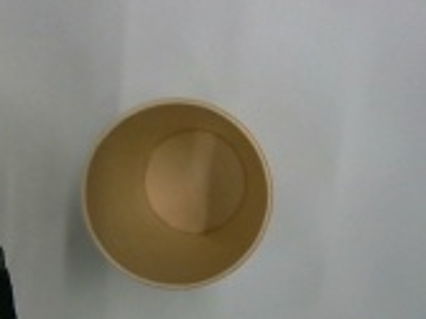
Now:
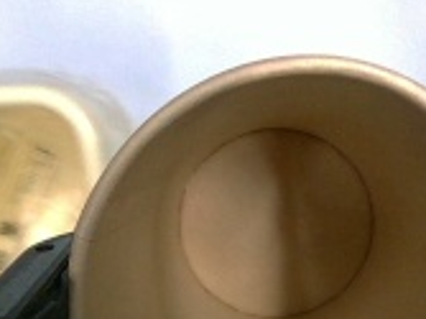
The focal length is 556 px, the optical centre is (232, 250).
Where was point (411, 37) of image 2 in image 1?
[335, 23]
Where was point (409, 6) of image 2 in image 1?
out of view
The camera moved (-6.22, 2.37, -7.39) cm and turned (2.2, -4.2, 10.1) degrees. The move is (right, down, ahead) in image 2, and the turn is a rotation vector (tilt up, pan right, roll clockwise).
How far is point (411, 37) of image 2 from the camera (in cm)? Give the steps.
Same point in image 1: (335, 23)
Lens distortion: small
Corrected for the turn = (335, 23) rotated by (-2.2, 4.2, -10.1) degrees = (336, 27)
Shift in x = 336 - 411 = -75 px
Pixels from centre = 336 - 232 = 104 px
Depth = (focal length * move right - pixels from centre * move ahead) / shift = (556 * (-6.22) - 104 * (-7.39)) / (-75) = (-3458.32 - (-768.56)) / (-75) = -2689.76 / (-75) = 35.9 cm
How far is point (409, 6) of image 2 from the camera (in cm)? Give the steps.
Same point in image 1: out of view, so can't triangulate
Depth ≈ 34.7 cm
